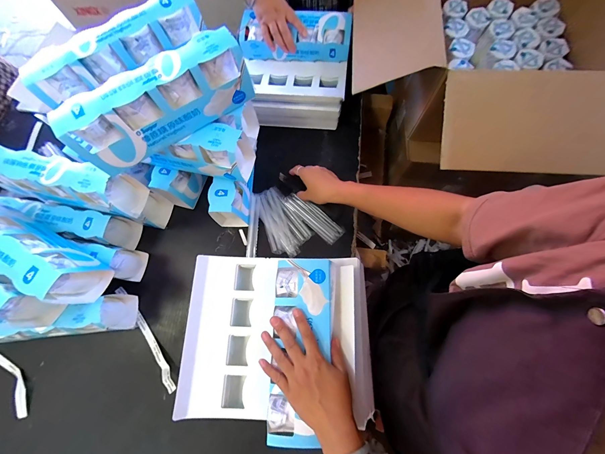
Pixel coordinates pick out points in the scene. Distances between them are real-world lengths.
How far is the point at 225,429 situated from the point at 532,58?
0.986m

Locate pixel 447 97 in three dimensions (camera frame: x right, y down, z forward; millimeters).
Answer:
(249, -222, 444)

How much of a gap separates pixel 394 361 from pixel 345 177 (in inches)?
15.60

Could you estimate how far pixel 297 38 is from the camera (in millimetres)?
618

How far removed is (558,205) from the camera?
9.94 inches

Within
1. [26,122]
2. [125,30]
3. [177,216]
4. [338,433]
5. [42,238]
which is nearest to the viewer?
[338,433]

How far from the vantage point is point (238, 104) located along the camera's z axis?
438 mm

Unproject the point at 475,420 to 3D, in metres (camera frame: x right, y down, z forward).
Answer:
(0.151, 0.169, 0.226)

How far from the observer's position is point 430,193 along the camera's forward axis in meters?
0.425

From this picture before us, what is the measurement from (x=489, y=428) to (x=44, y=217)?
74.6 cm

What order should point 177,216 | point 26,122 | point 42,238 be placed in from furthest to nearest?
point 26,122
point 177,216
point 42,238

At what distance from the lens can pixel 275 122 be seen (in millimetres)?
644

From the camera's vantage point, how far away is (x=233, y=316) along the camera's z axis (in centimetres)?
48.3

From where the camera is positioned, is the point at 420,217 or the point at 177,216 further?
the point at 177,216

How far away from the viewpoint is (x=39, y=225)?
1.570 feet

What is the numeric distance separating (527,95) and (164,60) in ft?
1.942

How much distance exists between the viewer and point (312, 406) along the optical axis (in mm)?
356

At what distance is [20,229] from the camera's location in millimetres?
435

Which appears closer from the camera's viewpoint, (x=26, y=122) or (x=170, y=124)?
(x=170, y=124)

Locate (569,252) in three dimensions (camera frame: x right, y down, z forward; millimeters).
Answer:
(221, 21, 215)

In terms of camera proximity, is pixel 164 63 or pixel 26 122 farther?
pixel 26 122

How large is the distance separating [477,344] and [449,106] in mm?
390

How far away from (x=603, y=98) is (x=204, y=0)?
120.4 centimetres
